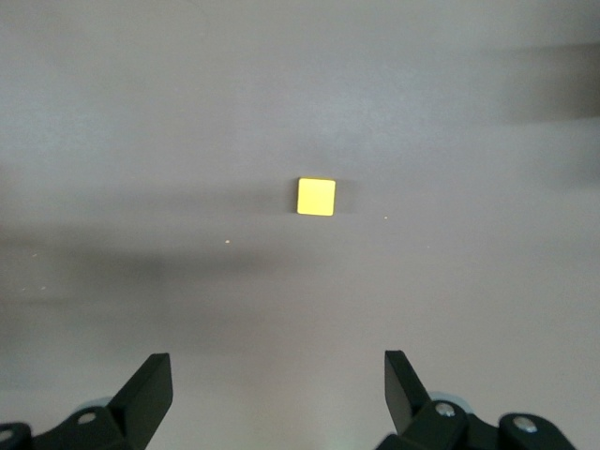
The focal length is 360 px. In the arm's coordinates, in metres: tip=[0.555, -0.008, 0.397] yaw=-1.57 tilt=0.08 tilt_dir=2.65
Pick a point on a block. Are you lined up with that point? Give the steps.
Block: at (317, 197)
Going straight down, the gripper lands at: (302, 216)
Offset right in the image ≈ 0.022 m
Offset up in the image ≈ 0.034 m
Image right, in the arm's axes = (cos(yaw), sin(yaw)) = (cos(-1.57), sin(-1.57)) = (0.001, -1.000)
Image up, in the arm's axes = (-sin(yaw), cos(yaw)) = (1.000, 0.001)
Move = offset right × image right + offset up × image up = 0.022 × (0.001, -1.000) + 0.034 × (1.000, 0.001) = (0.034, -0.022) m
New position = tip + move = (0.555, -0.008) + (0.034, -0.022) = (0.589, -0.030) m
Length of the move = √(0.034² + (-0.022)²) = 0.040 m
Lined up (within 0.02 m)? 0.040 ≥ 0.02, so no
